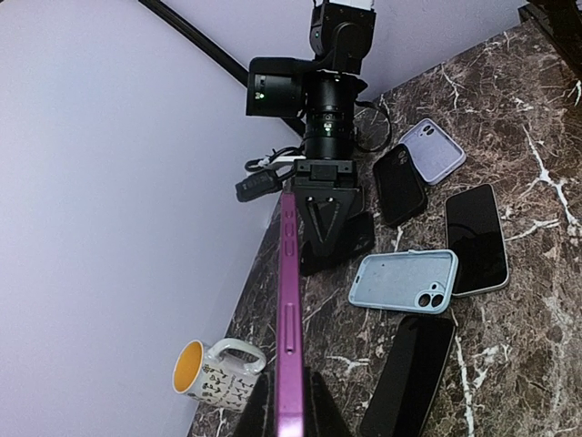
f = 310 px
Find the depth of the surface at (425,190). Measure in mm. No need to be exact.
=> 421
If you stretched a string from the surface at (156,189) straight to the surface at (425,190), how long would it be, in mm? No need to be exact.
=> 525
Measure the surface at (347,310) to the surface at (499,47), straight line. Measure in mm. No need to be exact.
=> 577
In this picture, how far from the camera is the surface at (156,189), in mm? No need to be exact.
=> 636
